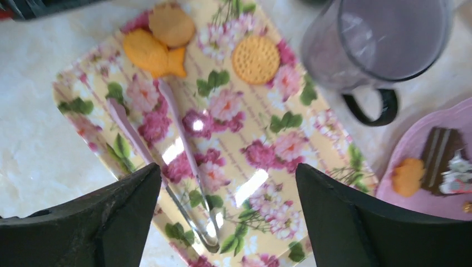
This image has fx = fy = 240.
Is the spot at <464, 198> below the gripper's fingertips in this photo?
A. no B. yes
B. yes
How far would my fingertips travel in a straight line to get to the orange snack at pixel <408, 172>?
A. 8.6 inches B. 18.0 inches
A. 8.6 inches
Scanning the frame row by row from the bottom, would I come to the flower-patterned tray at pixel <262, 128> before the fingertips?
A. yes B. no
B. no
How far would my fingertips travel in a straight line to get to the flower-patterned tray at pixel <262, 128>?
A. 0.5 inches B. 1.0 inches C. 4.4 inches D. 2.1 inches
C. 4.4 inches
